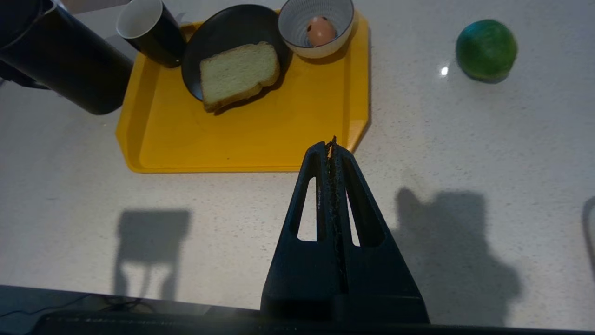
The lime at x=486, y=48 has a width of 0.074 m.
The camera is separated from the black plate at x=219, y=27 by 0.546 m.
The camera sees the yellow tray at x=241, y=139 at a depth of 0.484 m.
